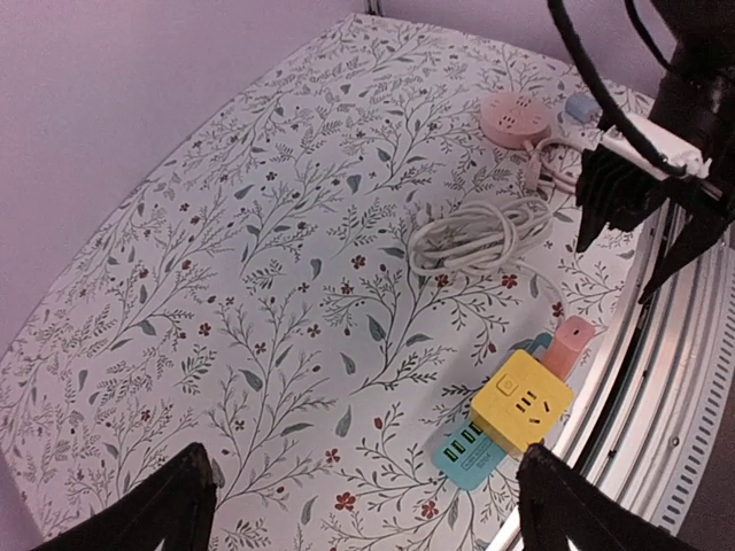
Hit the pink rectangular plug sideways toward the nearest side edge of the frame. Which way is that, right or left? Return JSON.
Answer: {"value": "right"}
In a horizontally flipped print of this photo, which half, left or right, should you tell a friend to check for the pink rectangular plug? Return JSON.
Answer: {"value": "left"}
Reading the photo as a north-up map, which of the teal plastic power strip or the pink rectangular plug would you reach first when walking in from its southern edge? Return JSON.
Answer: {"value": "the teal plastic power strip"}
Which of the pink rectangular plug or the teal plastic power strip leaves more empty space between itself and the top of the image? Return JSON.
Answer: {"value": "the teal plastic power strip"}
